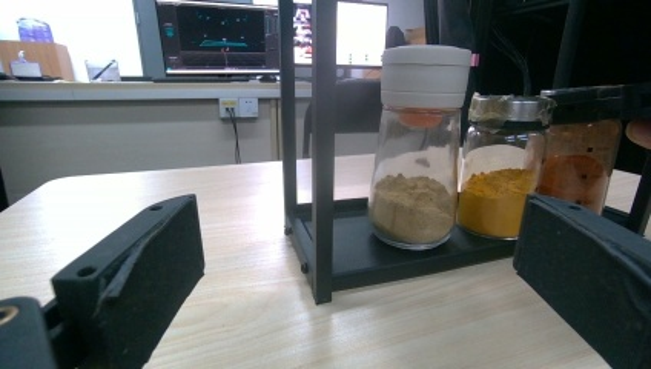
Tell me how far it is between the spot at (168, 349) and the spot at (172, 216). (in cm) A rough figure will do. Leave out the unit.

15

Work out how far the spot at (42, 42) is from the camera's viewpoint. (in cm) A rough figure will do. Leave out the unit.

302

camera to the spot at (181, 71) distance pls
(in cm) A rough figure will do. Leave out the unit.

179

